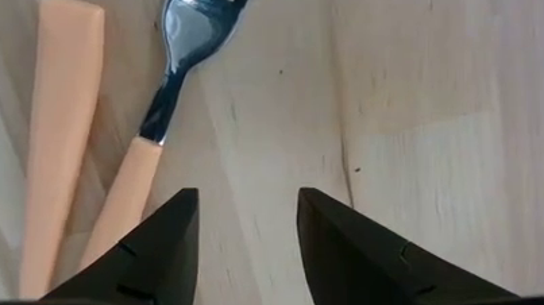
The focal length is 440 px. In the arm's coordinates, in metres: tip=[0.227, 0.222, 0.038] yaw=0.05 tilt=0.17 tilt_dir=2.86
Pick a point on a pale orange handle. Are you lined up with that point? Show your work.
Pale orange handle: at (120, 215)
Going straight down, the gripper lands at: (269, 157)
Error right in the image ≈ -0.049 m
Error up in the image ≈ -0.020 m
Image right, in the arm's axes = (cos(yaw), sin(yaw)) = (cos(0.05), sin(0.05)) = (0.999, 0.050)
Image up, in the arm's axes = (-sin(yaw), cos(yaw)) = (-0.050, 0.999)
Move = error right * image right + error up * image up = -0.049 * (0.999, 0.050) + (-0.020) * (-0.050, 0.999) = (-0.048, -0.022) m
New position = tip + move = (0.227, 0.222) + (-0.048, -0.022) = (0.179, 0.200) m
Distance to move = sqrt((-0.048)^2 + (-0.022)^2) = 0.053 m
Lined up (within 0.02 m)? 0.053 >= 0.02, so no
